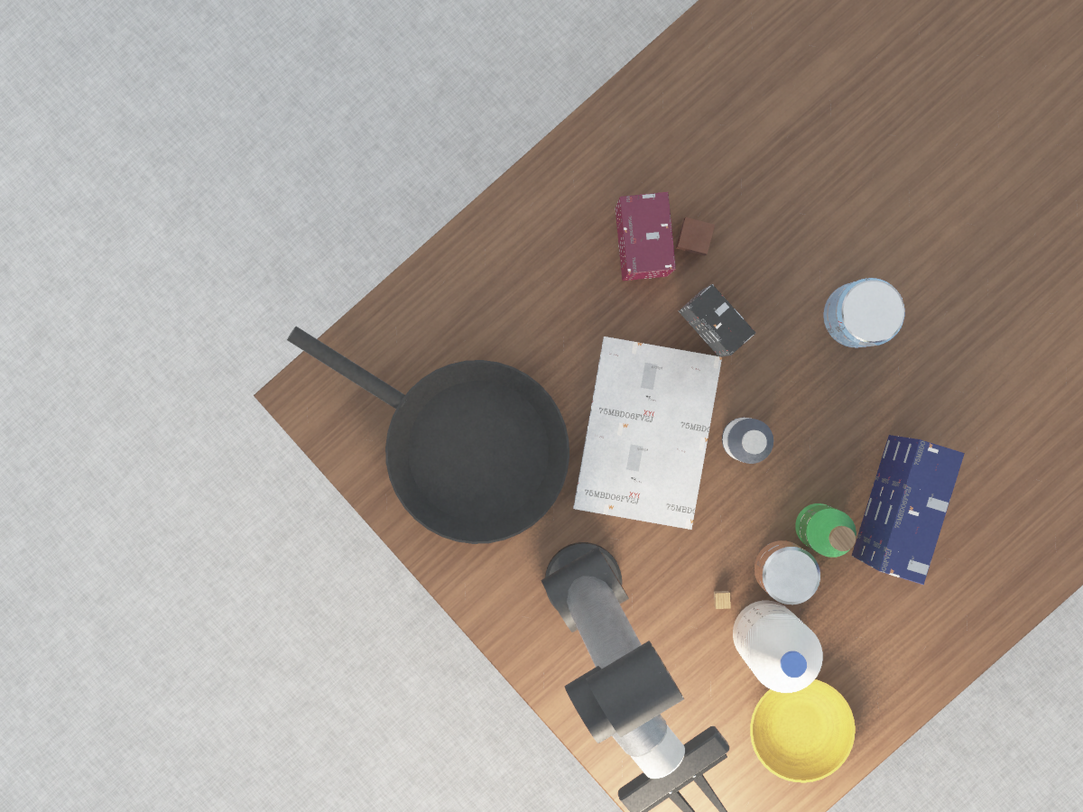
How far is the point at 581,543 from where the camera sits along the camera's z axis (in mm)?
2729

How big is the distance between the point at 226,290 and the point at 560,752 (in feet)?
3.066

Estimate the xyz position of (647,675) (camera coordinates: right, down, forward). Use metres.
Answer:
(0.118, 0.299, 2.312)

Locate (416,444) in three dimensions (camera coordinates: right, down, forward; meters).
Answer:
(-0.165, 0.051, 2.752)

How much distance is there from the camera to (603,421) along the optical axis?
2.734 m

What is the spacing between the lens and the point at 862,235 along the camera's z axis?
275.3cm

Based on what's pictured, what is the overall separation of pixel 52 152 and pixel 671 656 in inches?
54.69

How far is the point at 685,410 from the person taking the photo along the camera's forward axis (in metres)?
2.734

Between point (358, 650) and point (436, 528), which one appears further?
point (358, 650)

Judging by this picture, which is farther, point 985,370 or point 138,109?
point 138,109

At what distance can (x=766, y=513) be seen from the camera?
2757mm

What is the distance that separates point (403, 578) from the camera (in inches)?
134.62

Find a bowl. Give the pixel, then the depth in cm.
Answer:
[802, 732], 275.6 cm

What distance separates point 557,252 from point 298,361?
0.372m

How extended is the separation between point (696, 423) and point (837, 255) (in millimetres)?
292

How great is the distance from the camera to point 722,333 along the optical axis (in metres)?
2.580

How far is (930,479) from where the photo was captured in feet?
8.292

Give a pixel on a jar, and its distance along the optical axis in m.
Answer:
(864,313), 2.605 m
